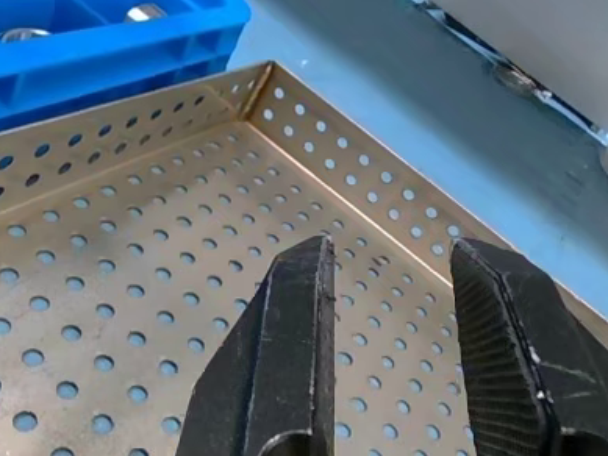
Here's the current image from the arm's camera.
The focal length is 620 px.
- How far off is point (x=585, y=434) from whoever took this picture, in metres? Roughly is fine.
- It's 0.06 metres away.
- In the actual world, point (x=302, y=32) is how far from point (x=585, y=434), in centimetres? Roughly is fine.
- That's roughly 44 centimetres.
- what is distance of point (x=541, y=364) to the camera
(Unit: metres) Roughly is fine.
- It's roughly 0.07 metres from the lens.
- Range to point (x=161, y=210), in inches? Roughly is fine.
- It's 10 inches away.
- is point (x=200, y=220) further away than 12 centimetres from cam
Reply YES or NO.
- YES
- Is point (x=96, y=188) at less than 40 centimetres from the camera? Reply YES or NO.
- YES
